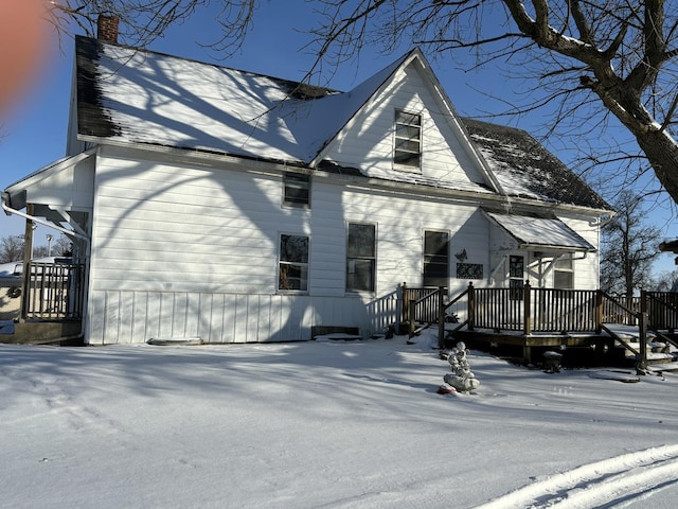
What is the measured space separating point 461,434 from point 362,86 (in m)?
12.9

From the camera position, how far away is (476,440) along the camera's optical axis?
5.09 m

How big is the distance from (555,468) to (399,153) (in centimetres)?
1191

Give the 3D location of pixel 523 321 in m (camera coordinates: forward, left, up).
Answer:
(11.45, -3.71, -1.35)

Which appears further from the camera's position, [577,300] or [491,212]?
[491,212]

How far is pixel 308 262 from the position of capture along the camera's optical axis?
45.6ft

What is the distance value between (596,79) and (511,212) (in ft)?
23.5

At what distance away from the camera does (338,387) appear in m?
7.36

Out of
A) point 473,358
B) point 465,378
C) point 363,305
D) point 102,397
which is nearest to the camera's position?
point 102,397

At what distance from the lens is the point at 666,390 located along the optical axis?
9.41 metres

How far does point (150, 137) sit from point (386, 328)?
7249 millimetres

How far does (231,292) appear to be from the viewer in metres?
13.0

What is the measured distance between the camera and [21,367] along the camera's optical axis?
7.14m

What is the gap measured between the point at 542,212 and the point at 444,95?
185 inches

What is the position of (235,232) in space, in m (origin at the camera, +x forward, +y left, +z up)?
(13.04, 2.36, 0.50)

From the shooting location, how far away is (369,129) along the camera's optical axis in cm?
1495

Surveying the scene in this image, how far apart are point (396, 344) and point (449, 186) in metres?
4.85

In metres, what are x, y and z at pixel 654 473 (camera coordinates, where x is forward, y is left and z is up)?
(4.38, -2.41, -1.68)

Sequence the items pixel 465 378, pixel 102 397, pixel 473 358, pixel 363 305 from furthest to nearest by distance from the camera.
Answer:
pixel 363 305 → pixel 473 358 → pixel 465 378 → pixel 102 397

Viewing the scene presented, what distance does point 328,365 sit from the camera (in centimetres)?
925

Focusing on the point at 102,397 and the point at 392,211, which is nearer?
the point at 102,397

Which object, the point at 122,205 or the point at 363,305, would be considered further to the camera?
the point at 363,305

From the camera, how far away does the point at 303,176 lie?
13938 millimetres
